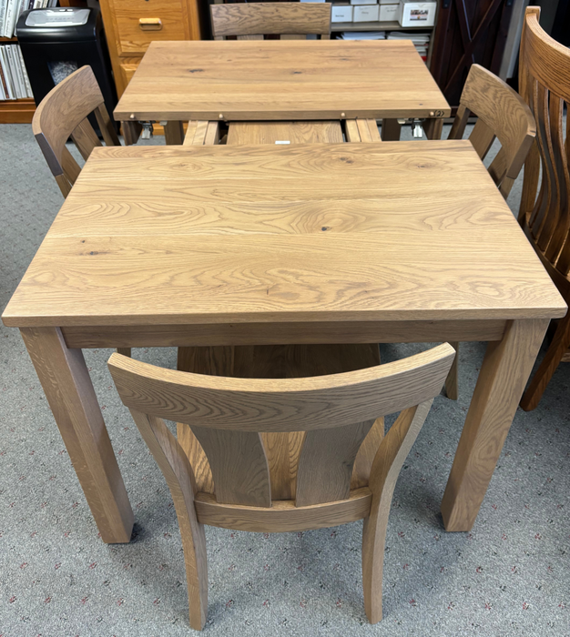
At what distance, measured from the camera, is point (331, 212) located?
1.19 metres

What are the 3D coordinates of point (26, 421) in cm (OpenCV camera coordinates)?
(-78, 31, 172)

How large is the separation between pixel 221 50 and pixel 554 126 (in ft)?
3.85

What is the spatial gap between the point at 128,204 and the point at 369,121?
0.84m

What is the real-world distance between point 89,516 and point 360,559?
2.28 ft

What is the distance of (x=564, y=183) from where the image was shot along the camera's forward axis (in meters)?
1.45

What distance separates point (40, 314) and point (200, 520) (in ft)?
1.57

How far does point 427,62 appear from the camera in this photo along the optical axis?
123 inches

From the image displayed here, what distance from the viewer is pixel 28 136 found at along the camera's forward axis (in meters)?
3.23

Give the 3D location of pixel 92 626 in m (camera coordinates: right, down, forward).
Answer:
(-0.42, 0.68, 1.25)

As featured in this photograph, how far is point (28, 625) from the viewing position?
1255mm

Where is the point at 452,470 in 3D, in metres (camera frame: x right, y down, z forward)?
(0.40, 0.37, 1.37)

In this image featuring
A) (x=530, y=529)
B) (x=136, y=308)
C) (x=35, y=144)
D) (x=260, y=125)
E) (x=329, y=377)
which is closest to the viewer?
(x=329, y=377)

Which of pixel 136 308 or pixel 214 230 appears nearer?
pixel 136 308

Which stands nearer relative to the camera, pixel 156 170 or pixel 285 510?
pixel 285 510

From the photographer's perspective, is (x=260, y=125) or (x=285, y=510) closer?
(x=285, y=510)

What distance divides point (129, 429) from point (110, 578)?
46 cm

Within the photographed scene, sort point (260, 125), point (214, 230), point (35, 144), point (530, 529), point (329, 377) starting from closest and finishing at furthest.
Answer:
point (329, 377) < point (214, 230) < point (530, 529) < point (260, 125) < point (35, 144)

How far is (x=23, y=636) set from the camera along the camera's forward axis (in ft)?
4.06

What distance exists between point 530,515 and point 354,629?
1.81 ft

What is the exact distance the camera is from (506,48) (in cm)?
306

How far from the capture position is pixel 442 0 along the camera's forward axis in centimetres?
286

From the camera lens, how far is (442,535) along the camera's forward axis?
55.9 inches
